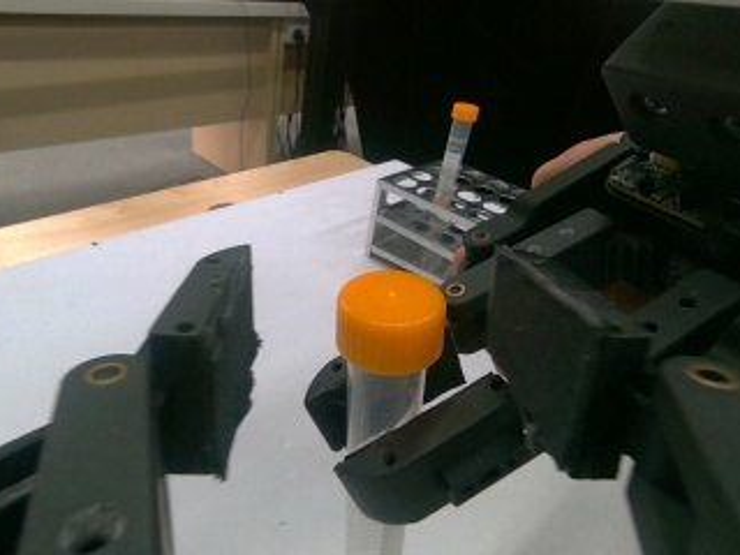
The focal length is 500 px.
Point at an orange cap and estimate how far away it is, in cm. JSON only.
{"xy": [391, 304], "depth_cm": 9.5}
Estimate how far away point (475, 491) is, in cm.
10.5
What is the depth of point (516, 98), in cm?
108.3
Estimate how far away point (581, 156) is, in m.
0.162
